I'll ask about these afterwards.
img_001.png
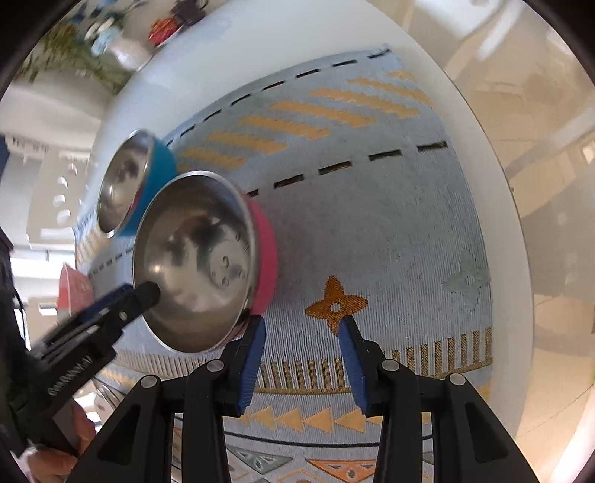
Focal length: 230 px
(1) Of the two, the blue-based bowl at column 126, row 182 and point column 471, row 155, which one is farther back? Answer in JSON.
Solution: {"answer": "blue-based bowl at column 126, row 182"}
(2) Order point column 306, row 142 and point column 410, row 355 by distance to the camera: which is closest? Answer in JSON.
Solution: {"answer": "point column 410, row 355"}
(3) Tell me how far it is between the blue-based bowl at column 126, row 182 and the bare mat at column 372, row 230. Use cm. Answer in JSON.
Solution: {"answer_cm": 29.9}
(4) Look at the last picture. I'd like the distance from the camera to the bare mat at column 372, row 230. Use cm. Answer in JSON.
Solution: {"answer_cm": 17.7}
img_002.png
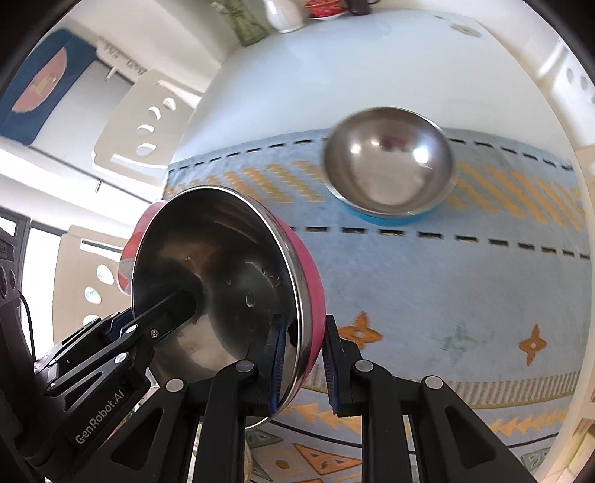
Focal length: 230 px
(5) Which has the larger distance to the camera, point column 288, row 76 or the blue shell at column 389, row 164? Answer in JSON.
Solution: {"answer": "point column 288, row 76"}
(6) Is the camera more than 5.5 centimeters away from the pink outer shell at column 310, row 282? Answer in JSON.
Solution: {"answer": true}
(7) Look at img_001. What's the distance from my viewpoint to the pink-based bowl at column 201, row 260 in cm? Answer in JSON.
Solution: {"answer_cm": 17.8}
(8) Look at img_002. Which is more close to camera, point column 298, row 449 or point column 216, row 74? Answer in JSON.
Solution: {"answer": "point column 298, row 449"}
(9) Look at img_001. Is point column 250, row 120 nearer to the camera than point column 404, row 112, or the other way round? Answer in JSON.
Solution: {"answer": "point column 404, row 112"}
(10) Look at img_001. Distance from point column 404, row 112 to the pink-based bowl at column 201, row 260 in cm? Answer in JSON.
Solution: {"answer_cm": 22.5}
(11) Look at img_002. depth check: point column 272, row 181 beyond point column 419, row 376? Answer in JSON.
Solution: {"answer": true}
